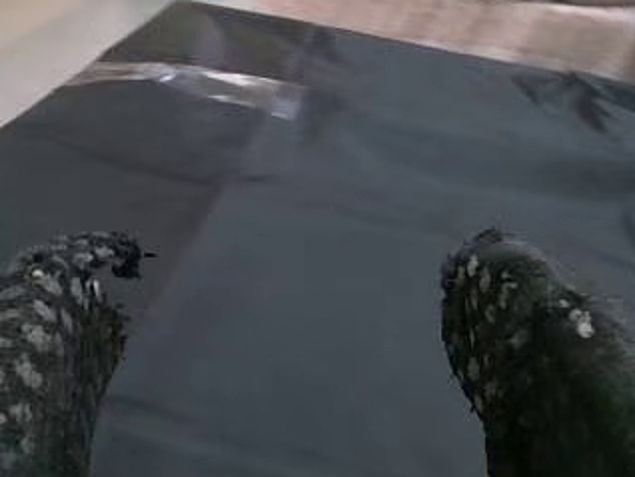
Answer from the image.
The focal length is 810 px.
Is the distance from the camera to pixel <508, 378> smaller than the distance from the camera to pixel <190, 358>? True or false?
True
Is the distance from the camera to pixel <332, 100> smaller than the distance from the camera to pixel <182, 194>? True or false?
False
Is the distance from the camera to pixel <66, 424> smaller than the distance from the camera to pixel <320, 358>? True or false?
True
